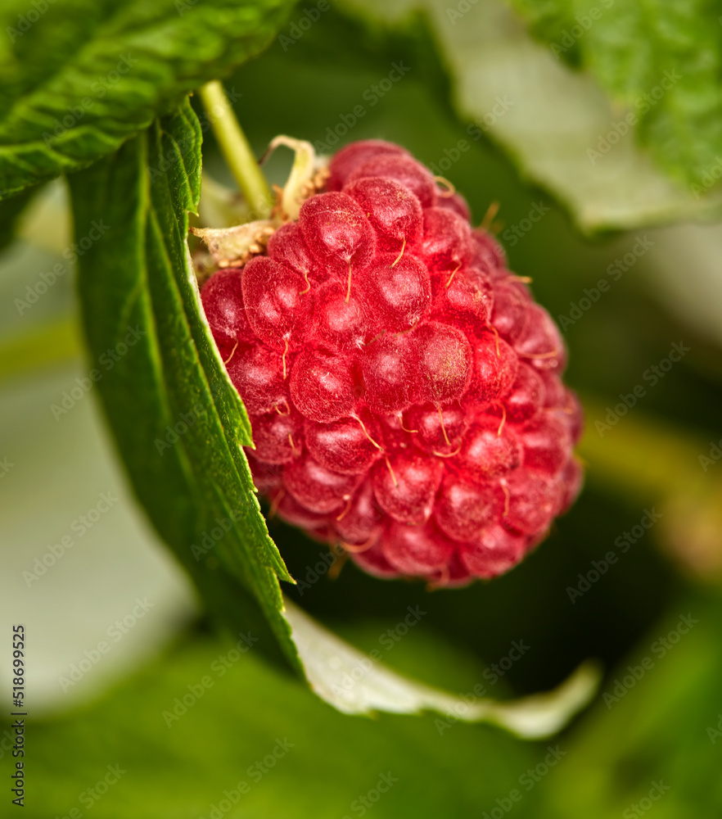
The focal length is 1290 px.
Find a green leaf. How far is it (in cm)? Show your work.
Position in the image: (169, 360)
Opposite edges: (119, 151), (291, 659)
Span in the image = sqrt((291 - 119)^2 + (659 - 151)^2) = 536 px
Physical span: about 2.7 cm
Depth = focal length * physical span / span in the image = 1290 * 2.7 / 536 = 6.5 cm
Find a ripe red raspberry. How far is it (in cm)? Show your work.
Position in the image: (399, 376)
Opposite edges: (313, 196), (490, 576)
Span in the image = sqrt((490 - 313)^2 + (576 - 196)^2) = 419 px
Physical span: about 2.1 cm
Depth = focal length * physical span / span in the image = 1290 * 2.1 / 419 = 6.5 cm
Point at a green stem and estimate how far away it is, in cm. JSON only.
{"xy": [236, 149], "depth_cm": 6.8}
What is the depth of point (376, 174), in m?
0.065
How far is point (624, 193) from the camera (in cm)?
8.3
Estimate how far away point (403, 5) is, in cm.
8.2
